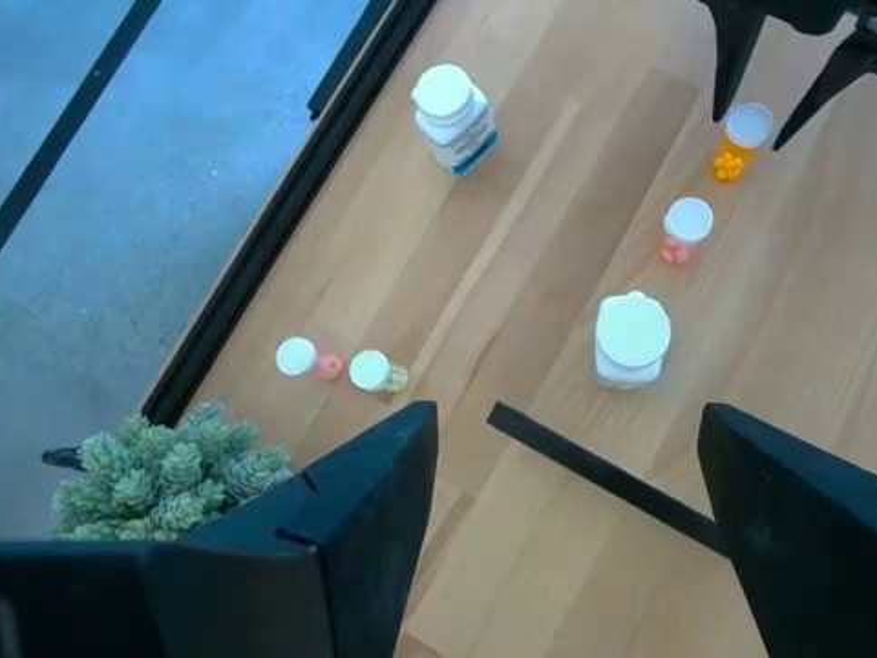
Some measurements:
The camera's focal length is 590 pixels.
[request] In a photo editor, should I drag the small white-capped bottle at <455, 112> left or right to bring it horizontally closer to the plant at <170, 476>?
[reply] left
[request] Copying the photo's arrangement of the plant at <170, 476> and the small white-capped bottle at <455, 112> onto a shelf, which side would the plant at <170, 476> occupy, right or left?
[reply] left
